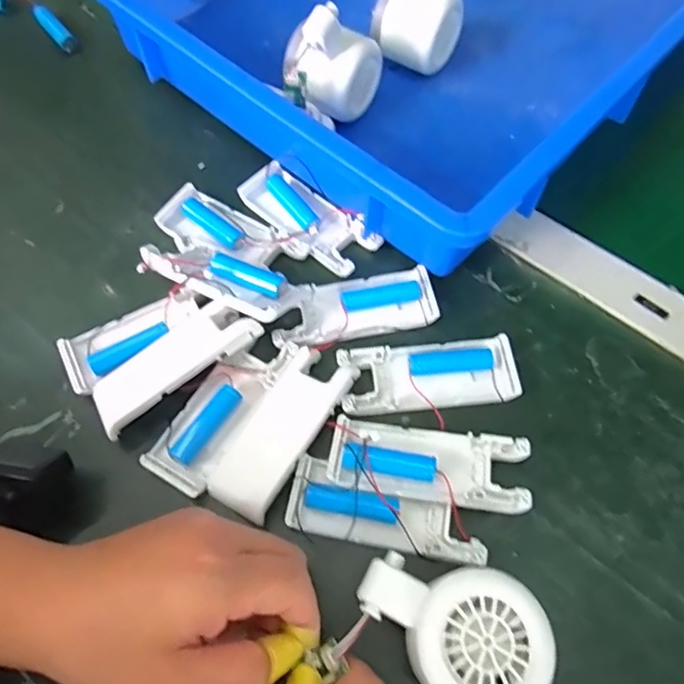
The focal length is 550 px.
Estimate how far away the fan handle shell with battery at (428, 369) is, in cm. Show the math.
Endpoints: (341, 403), (522, 387)
Actual size ≈ 11.0 cm
Apparent size = √((522 − 341)² + (403 − 387)²) = 182 px
Distance = focal length × actual size / apparent size = 550 × 11.0 / 182 = 33.2 cm
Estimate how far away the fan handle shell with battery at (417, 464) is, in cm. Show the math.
Endpoints: (327, 466), (531, 492)
Actual size ≈ 11.2 cm
Apparent size = √((531 − 327)² + (492 − 466)²) = 206 px
Distance = focal length × actual size / apparent size = 550 × 11.2 / 206 = 29.9 cm
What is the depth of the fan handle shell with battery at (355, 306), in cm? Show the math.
Endpoints: (271, 335), (438, 303)
Actual size ≈ 10.7 cm
Apparent size = √((438 − 271)² + (335 − 303)²) = 170 px
Distance = focal length × actual size / apparent size = 550 × 10.7 / 170 = 34.6 cm
